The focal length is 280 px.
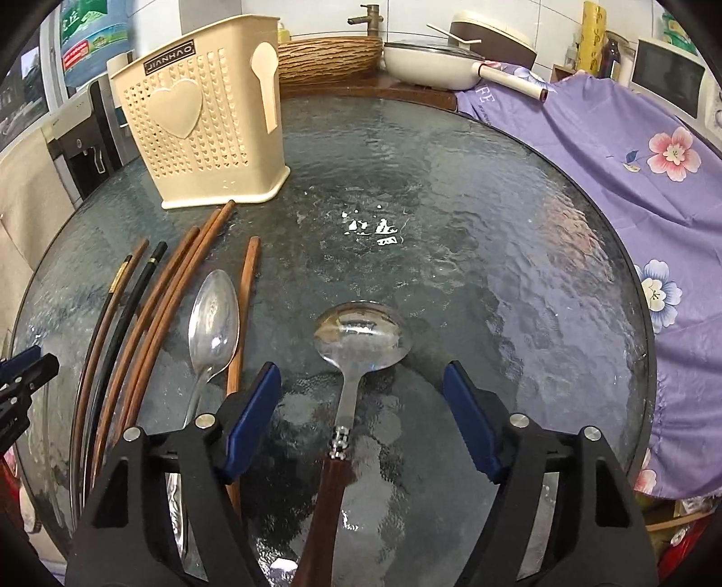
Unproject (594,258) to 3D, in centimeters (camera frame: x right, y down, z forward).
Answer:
(20.6, -2.9, 18.0)

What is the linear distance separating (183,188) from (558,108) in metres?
0.751

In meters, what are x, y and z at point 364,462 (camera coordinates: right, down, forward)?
(0.002, 0.072, 0.101)

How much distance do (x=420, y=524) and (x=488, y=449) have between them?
2.12 inches

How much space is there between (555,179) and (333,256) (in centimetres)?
30.6

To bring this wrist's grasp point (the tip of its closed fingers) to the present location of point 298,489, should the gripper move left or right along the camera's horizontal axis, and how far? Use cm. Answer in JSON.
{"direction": "left", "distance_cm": 2.7}

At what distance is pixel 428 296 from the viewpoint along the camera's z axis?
0.509 feet

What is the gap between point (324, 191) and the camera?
225 millimetres

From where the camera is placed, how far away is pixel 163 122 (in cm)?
14.9

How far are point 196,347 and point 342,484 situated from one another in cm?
9.1

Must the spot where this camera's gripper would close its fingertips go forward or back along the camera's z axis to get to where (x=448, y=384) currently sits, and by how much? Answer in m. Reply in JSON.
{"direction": "back", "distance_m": 0.024}

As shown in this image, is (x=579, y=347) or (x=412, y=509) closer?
(x=412, y=509)

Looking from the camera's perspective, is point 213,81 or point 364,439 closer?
point 364,439

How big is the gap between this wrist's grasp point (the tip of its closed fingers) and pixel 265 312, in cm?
6.2

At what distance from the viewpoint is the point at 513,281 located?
0.531 ft

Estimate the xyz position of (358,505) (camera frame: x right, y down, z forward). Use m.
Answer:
(-0.001, 0.087, 0.089)

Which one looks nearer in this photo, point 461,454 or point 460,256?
point 461,454

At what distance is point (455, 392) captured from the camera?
98 millimetres

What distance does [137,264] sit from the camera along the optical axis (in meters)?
0.175

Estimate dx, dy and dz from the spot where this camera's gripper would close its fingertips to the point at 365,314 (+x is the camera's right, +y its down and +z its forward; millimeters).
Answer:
(1, -26, 0)

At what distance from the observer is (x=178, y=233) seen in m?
0.196

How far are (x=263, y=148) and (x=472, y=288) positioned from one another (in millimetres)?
182

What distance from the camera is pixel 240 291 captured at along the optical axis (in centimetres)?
14.9

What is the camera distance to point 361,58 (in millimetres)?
565

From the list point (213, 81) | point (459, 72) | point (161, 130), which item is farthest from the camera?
point (459, 72)

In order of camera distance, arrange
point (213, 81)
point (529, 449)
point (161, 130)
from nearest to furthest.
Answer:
1. point (529, 449)
2. point (213, 81)
3. point (161, 130)

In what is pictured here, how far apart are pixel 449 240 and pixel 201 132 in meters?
0.206
